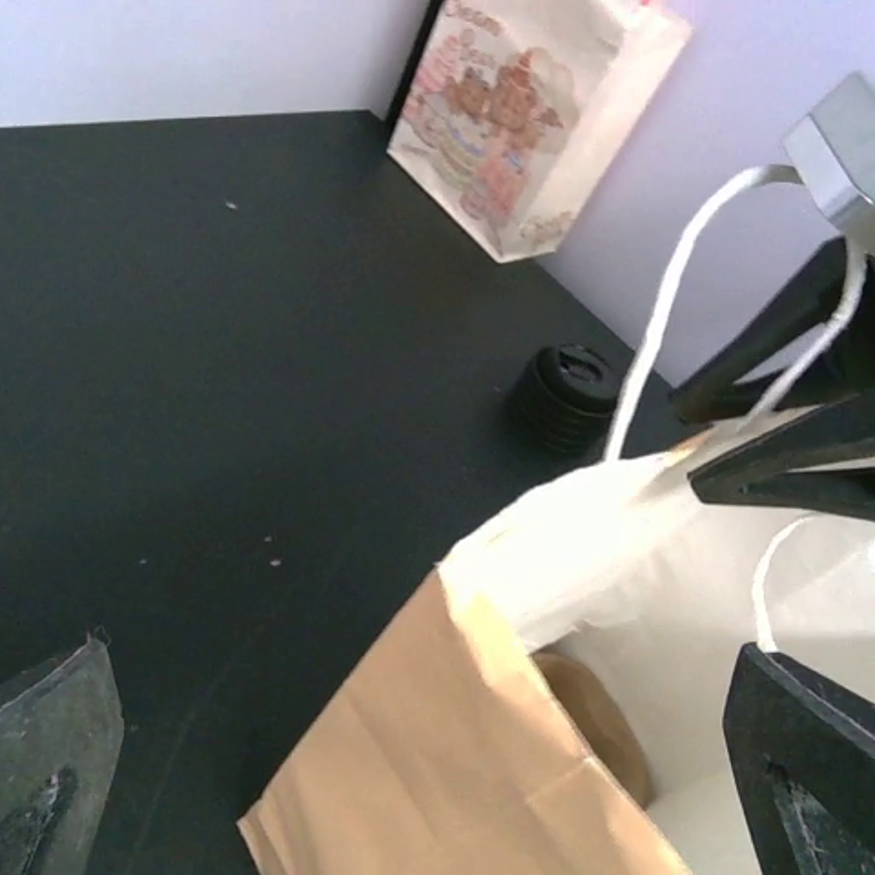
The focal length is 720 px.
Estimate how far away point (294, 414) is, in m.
0.542
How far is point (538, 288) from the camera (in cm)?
79.8
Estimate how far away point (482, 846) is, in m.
0.194
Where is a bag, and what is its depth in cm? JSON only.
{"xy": [531, 92], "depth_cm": 70.1}
